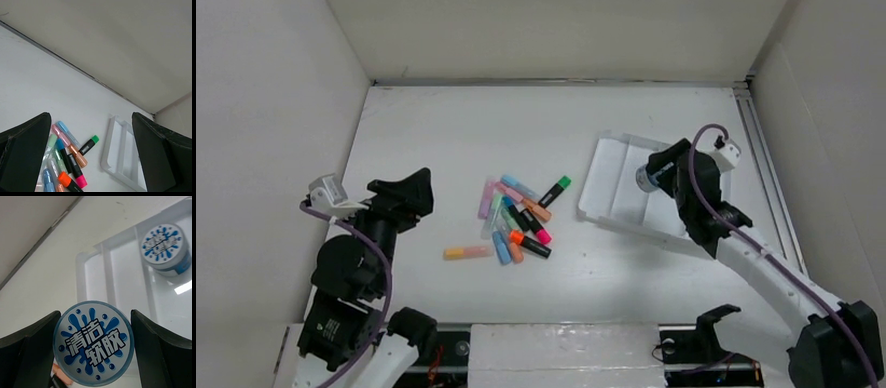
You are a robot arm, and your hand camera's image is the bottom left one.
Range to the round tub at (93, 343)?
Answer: Roughly 0.11 m from the viewpoint.
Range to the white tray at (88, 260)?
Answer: Roughly 0.40 m from the viewpoint.
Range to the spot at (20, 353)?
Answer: Roughly 0.07 m from the viewpoint.
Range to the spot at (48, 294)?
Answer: Roughly 0.48 m from the viewpoint.
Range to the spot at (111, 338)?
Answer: Roughly 0.10 m from the viewpoint.
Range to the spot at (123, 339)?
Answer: Roughly 0.10 m from the viewpoint.
